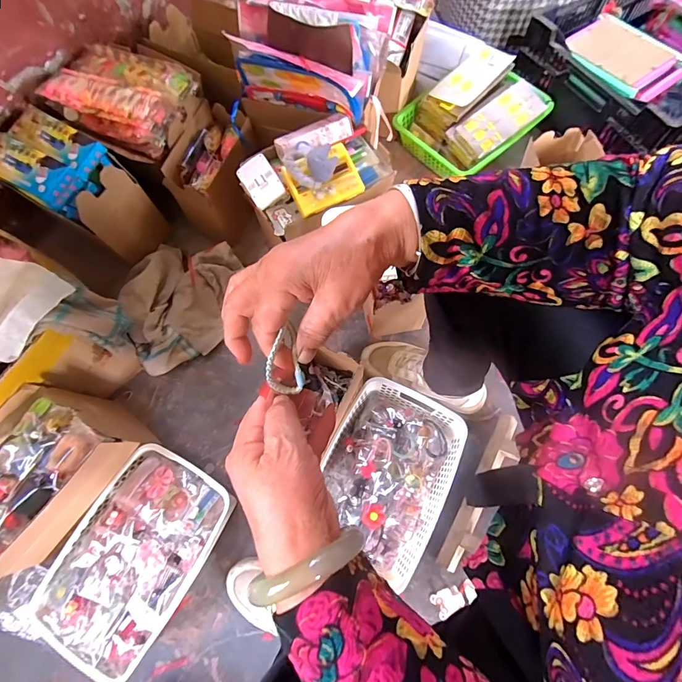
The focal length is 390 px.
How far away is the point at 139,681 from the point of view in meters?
0.63

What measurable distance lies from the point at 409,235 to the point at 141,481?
614 mm

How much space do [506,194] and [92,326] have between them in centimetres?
61.3

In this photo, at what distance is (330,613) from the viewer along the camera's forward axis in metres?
0.20

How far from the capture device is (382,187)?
67.3cm

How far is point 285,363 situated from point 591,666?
232 mm

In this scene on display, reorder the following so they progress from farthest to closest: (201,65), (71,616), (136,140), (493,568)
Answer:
(201,65), (136,140), (71,616), (493,568)

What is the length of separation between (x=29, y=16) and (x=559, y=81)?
108.5 centimetres

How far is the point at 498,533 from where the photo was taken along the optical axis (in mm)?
356

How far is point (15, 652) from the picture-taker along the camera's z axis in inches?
24.97

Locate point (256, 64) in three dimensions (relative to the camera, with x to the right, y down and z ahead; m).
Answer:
(-0.141, -0.461, 0.649)

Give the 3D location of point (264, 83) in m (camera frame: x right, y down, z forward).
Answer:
(-0.136, -0.455, 0.688)

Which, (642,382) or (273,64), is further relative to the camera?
(273,64)

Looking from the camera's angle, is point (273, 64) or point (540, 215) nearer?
point (540, 215)

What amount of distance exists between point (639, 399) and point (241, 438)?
24.1cm

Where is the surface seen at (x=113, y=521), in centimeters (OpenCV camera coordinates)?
(-36.1, 28.6, 61.9)

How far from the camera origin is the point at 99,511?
0.63 metres

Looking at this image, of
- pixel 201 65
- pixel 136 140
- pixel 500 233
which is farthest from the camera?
pixel 201 65

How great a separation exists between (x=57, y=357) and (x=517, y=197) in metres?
0.65

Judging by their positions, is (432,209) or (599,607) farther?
(432,209)

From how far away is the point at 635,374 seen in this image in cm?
22.8

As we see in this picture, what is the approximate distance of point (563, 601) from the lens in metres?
0.21

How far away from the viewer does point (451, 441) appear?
0.68 metres
